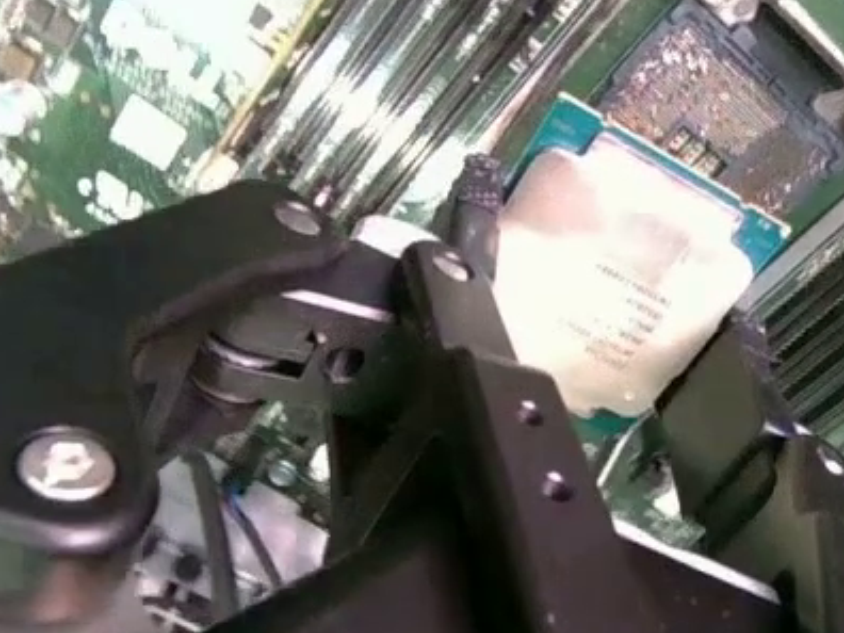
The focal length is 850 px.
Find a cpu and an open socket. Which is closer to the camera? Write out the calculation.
Cpu: at (625, 276), depth ≈ 14.1 cm
Open socket: at (738, 92), depth ≈ 17.5 cm
Depths: 14.1 < 17.5
Answer: cpu
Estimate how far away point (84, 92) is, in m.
0.18
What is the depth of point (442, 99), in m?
0.18
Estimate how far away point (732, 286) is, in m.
0.14
